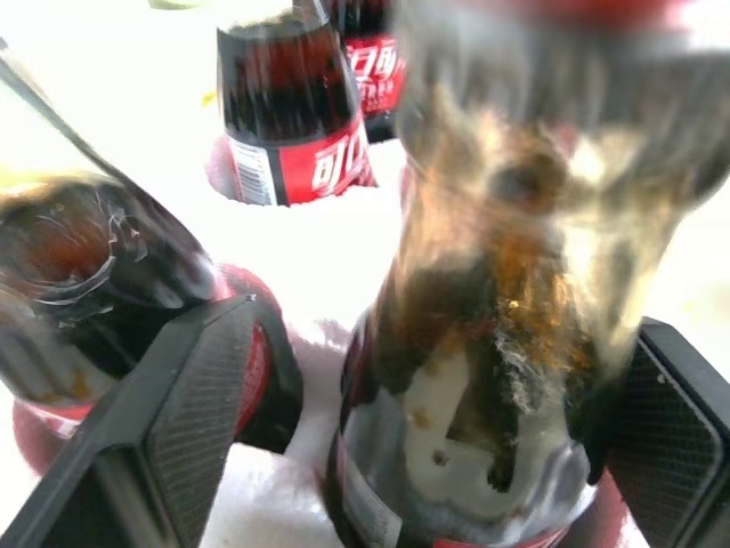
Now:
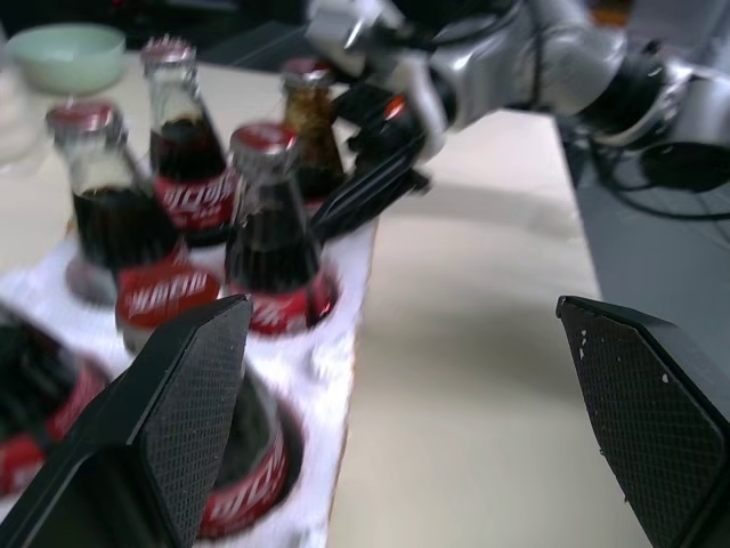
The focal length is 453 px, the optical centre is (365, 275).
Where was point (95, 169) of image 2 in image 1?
out of view
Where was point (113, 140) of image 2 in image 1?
out of view
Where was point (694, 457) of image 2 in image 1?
on the gripper
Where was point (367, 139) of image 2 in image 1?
out of view
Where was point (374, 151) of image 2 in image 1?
out of view
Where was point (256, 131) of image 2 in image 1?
out of view
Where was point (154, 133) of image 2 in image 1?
out of view
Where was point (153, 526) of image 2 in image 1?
on the gripper
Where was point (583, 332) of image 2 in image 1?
on the gripper
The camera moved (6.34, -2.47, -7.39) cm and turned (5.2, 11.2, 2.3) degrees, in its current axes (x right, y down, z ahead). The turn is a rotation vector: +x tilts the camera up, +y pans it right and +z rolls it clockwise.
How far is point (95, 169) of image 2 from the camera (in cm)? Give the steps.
In image 1: out of view, so can't triangulate
Estimated depth ~ 19.2 cm
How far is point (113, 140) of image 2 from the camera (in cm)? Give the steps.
In image 1: out of view, so can't triangulate
Estimated depth ~ 19.2 cm
